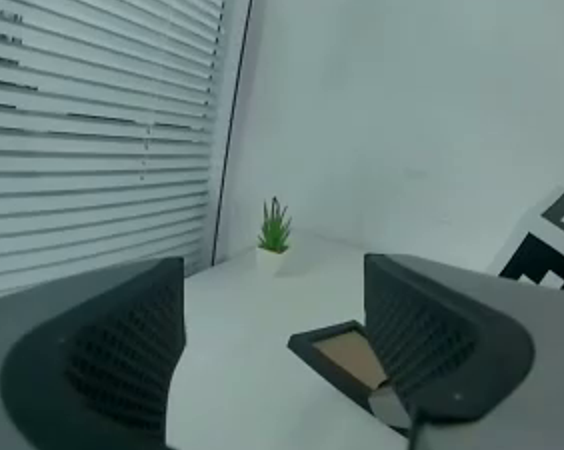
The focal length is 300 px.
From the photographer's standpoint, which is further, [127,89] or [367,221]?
[367,221]

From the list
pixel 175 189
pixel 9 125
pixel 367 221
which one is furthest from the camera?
pixel 367 221

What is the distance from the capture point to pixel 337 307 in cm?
51.8

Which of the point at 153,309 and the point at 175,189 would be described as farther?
the point at 175,189

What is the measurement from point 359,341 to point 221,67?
1.590ft

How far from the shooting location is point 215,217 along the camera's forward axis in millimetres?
586

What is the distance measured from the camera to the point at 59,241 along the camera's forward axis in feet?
1.17

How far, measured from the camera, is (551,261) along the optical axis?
109 mm

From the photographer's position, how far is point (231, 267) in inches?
23.94

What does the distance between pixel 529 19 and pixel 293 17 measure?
57.2 centimetres

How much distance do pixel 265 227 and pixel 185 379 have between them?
320 mm

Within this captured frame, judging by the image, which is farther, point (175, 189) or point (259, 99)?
point (259, 99)

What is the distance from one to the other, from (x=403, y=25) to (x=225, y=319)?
27.45 inches

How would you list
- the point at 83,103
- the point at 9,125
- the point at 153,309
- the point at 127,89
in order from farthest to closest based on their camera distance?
the point at 127,89 > the point at 83,103 > the point at 9,125 > the point at 153,309

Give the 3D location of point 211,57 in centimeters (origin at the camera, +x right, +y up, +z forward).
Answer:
(-13.3, 29.3, 47.2)

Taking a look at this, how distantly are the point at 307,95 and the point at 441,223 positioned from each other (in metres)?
0.45

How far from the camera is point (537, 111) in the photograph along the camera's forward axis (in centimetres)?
50.2

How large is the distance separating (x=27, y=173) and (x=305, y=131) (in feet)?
1.94

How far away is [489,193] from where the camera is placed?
1.964 feet

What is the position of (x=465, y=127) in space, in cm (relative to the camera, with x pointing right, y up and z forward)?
(40.6, 19.0, 57.9)

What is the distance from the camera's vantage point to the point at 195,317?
44.8 centimetres

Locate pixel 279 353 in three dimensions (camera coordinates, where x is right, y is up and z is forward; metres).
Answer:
(-0.004, -0.165, 0.405)

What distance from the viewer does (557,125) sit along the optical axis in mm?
491
